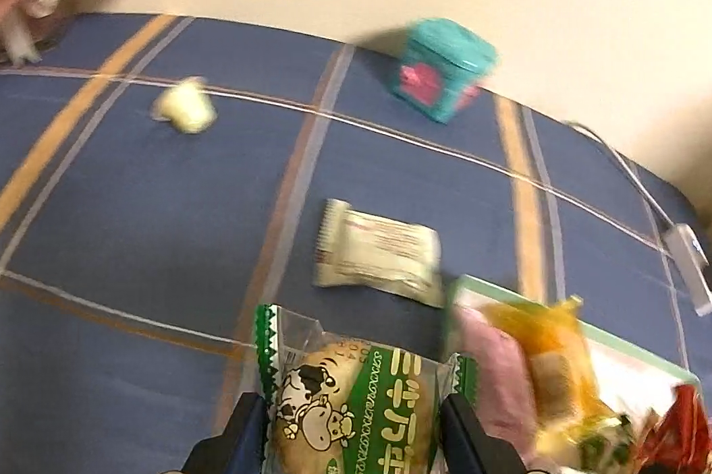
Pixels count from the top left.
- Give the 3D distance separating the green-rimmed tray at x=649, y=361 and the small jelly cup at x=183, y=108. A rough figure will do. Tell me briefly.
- Straight line: 18in.
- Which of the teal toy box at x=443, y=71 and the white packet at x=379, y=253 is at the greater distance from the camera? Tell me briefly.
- The teal toy box is further away.
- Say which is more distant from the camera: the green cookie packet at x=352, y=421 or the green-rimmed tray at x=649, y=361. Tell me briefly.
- Probably the green-rimmed tray.
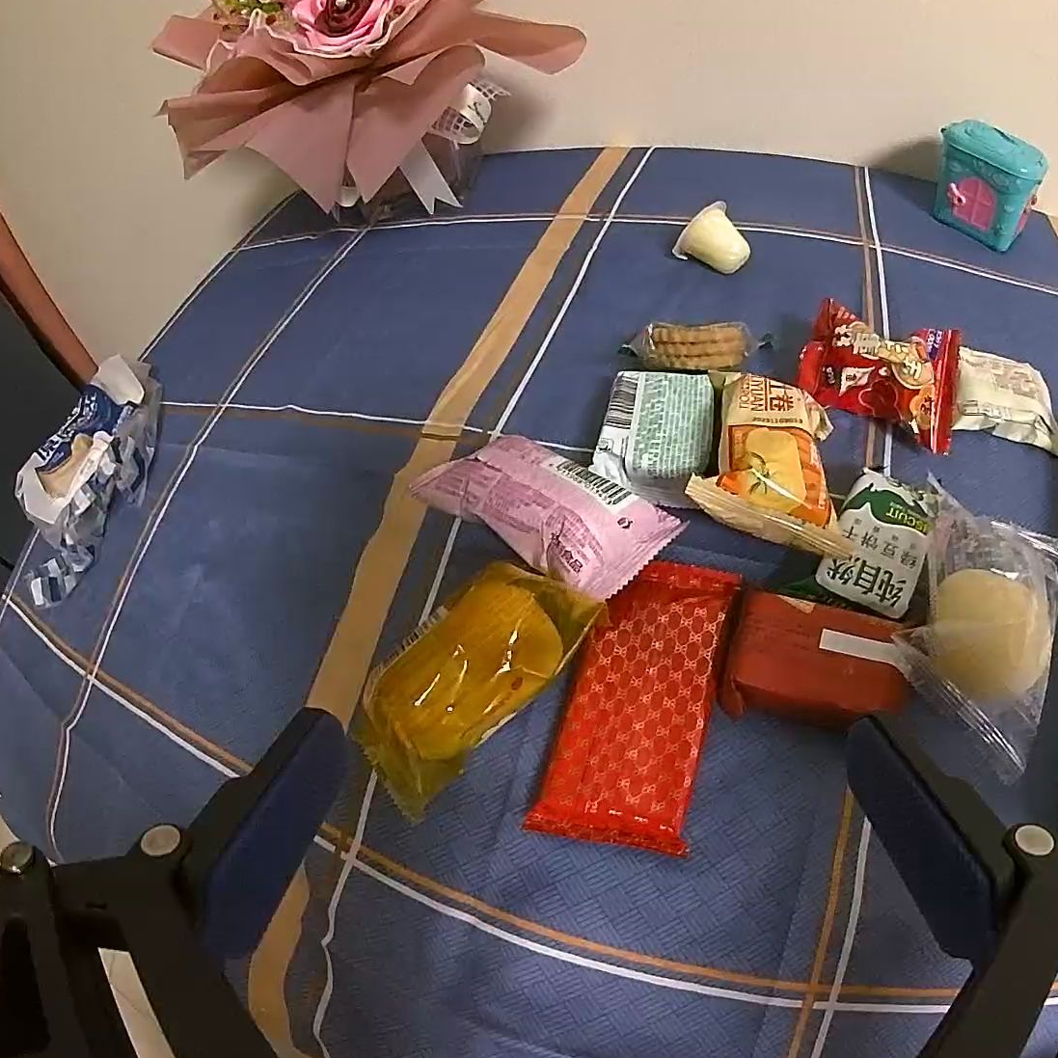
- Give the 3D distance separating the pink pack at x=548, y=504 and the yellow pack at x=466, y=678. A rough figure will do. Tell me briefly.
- Straight line: 3in.
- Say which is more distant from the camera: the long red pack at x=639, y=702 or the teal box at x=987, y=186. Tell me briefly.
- Probably the teal box.
